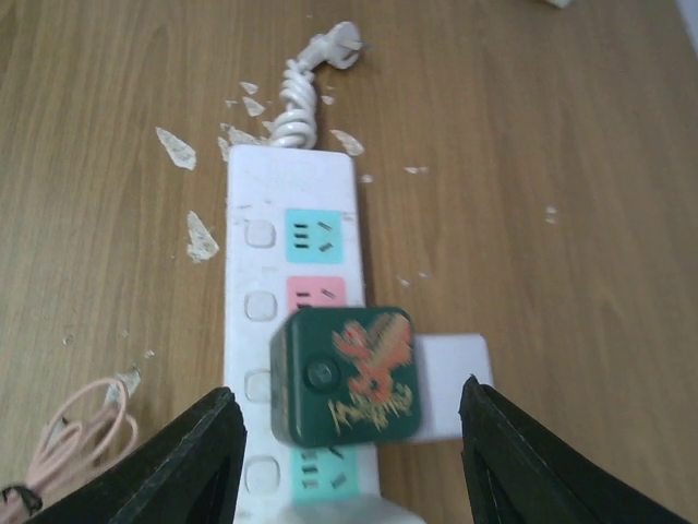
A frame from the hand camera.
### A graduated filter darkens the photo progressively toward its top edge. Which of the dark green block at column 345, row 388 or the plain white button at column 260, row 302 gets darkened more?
The plain white button.

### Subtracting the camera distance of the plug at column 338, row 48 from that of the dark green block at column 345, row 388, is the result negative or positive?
Negative.

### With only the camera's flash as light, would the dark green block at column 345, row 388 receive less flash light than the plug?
No.

